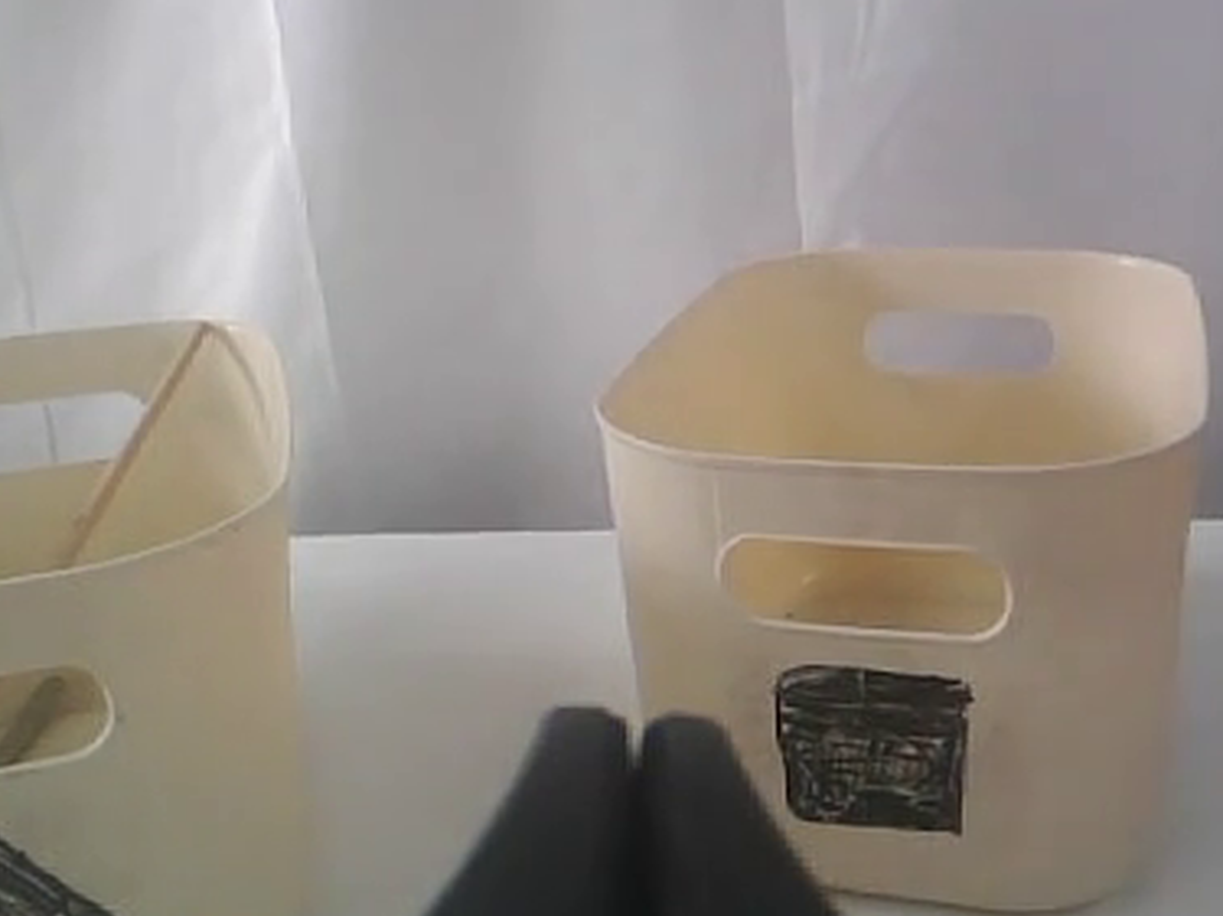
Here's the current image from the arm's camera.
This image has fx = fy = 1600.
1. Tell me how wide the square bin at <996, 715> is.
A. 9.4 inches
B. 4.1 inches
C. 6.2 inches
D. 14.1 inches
C. 6.2 inches
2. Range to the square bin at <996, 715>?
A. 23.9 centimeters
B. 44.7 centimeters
B. 44.7 centimeters
